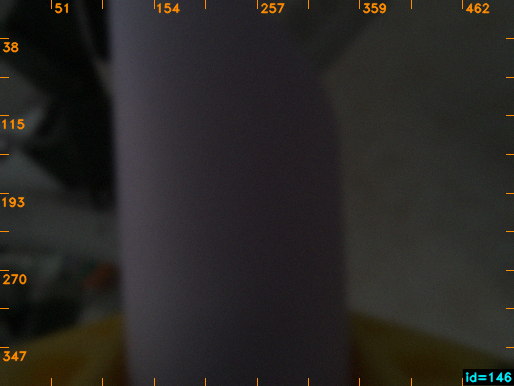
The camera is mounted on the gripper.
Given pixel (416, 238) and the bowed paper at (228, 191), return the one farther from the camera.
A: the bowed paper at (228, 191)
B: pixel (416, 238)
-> B: pixel (416, 238)
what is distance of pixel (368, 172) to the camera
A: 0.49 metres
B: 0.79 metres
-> A: 0.49 metres
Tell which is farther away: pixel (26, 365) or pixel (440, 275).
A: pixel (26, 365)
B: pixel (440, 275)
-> B: pixel (440, 275)
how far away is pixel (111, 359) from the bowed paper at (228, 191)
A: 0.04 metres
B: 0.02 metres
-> A: 0.04 metres
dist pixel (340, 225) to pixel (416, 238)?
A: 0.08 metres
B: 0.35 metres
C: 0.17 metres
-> B: 0.35 metres
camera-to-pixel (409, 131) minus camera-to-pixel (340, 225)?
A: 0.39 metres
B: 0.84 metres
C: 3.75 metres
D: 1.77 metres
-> A: 0.39 metres
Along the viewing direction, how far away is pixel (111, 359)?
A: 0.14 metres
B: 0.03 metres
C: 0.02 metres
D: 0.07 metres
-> D: 0.07 metres
